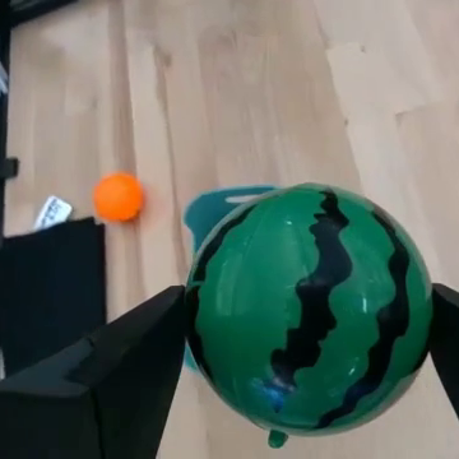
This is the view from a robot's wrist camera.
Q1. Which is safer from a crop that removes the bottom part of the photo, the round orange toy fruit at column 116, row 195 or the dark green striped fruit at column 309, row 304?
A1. the round orange toy fruit

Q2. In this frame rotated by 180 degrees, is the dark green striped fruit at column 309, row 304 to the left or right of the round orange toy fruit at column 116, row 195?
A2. left

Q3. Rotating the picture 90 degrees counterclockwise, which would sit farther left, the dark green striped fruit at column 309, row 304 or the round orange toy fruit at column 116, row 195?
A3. the round orange toy fruit

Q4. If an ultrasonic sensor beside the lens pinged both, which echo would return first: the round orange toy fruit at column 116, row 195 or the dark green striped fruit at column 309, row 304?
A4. the dark green striped fruit

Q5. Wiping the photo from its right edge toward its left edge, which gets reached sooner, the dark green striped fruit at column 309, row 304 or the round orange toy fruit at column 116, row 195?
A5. the dark green striped fruit

